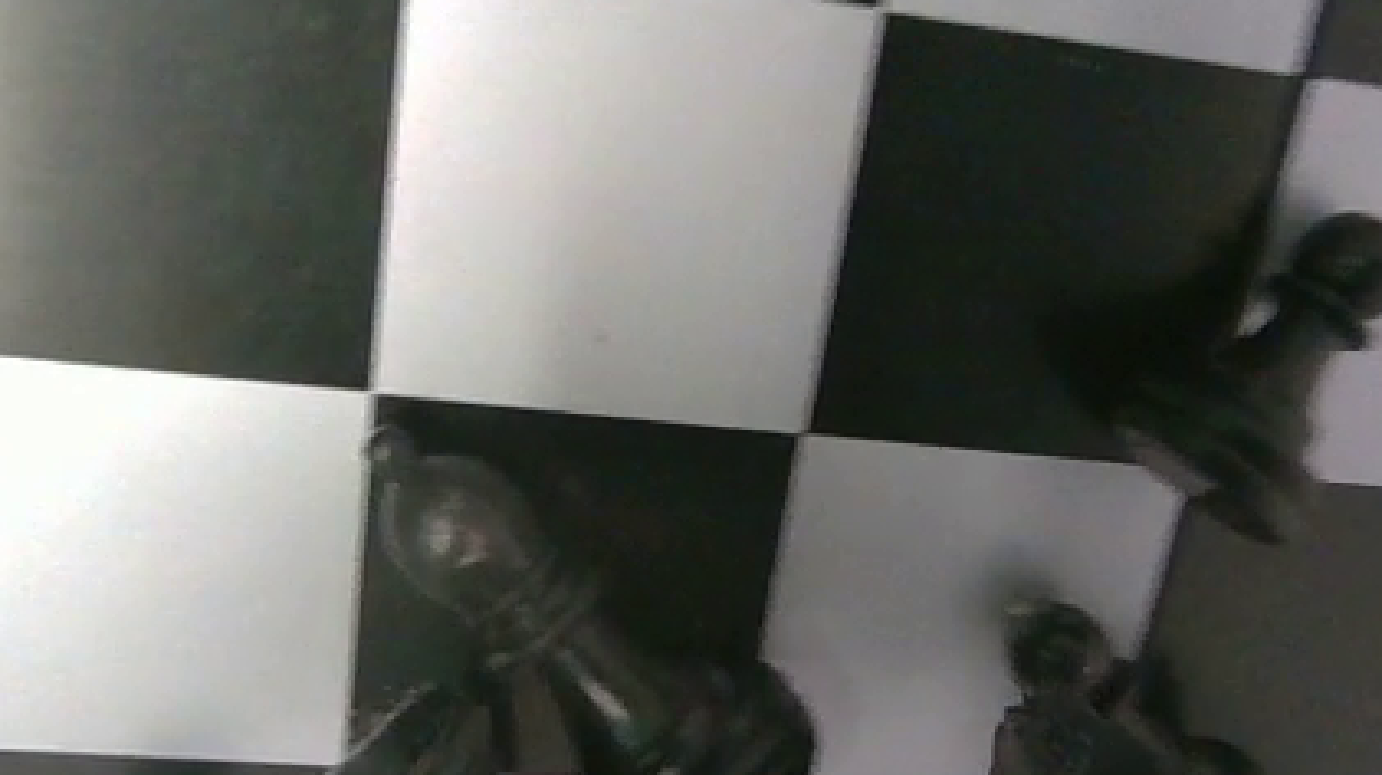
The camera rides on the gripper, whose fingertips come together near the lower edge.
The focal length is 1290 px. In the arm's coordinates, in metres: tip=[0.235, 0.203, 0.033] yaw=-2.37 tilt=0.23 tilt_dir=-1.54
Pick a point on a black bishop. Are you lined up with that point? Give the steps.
Black bishop: at (602, 674)
Going straight down, the gripper lands at: (744, 752)
Offset right in the image: about -0.010 m
Offset up in the image: about 0.010 m
Image right, in the arm's axes = (cos(yaw), sin(yaw)) = (cos(-2.37), sin(-2.37)) = (-0.717, -0.697)
Image up, in the arm's axes = (-sin(yaw), cos(yaw)) = (0.697, -0.717)
Move = offset right * image right + offset up * image up = -0.010 * (-0.717, -0.697) + 0.010 * (0.697, -0.717) = (0.014, 0.000) m
Goal = tip + move = (0.235, 0.203) + (0.014, 0.000) = (0.249, 0.203) m
Distance to move = sqrt(0.014^2 + 0.000^2) = 0.014 m
Lined up (within 0.02 m)? 0.014 < 0.02, so yes
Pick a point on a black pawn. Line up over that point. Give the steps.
Black pawn: at (1239, 379)
Going straight down, the gripper lands at: (744, 752)
Offset right in the image: about 0.035 m
Offset up in the image: about 0.029 m
Image right, in the arm's axes = (cos(yaw), sin(yaw)) = (cos(-2.37), sin(-2.37)) = (-0.717, -0.697)
Image up, in the arm's axes = (-sin(yaw), cos(yaw)) = (0.697, -0.717)
Move = offset right * image right + offset up * image up = 0.035 * (-0.717, -0.697) + 0.029 * (0.697, -0.717) = (-0.005, -0.045) m
Goal = tip + move = (0.235, 0.203) + (-0.005, -0.045) = (0.230, 0.158) m
Distance to move = sqrt((-0.005)^2 + (-0.045)^2) = 0.045 m
Lined up before moving (within 0.02 m)? 0.045 >= 0.02, so no
